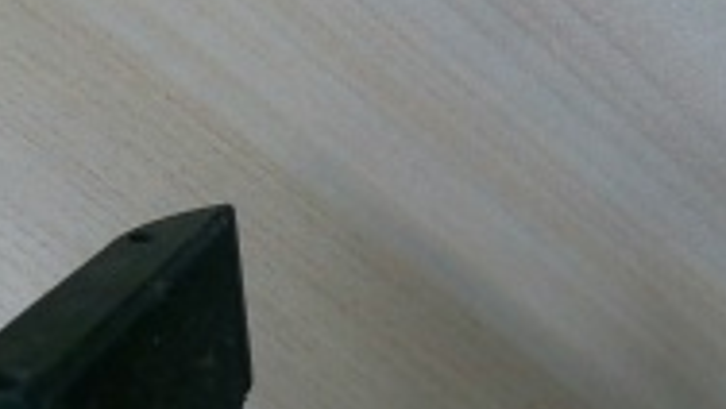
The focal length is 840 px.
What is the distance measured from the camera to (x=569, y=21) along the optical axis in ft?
0.430

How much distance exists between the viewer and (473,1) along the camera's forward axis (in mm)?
132

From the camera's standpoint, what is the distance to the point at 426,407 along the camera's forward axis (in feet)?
0.422

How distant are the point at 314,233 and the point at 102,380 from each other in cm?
6.4

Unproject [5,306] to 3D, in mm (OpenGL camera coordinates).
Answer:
(-51, -15, -134)

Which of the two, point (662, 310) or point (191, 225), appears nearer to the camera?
point (191, 225)

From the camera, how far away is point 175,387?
0.081 meters

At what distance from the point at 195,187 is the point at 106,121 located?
0.054ft

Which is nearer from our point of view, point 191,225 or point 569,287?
point 191,225

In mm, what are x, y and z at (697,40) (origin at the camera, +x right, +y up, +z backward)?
(54, 27, -129)

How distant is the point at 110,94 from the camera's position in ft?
0.444

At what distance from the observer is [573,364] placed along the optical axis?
127 mm

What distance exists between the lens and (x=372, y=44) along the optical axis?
13.3 cm

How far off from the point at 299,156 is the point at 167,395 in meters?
0.059

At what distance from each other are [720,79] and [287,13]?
0.229 feet

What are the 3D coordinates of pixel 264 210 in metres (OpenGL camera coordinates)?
(-0.014, -0.001, -0.133)

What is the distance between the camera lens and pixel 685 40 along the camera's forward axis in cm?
12.9

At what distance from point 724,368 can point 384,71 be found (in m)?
0.072

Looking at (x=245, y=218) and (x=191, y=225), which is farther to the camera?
(x=245, y=218)

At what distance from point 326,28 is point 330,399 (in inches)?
2.24

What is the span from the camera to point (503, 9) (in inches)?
5.19
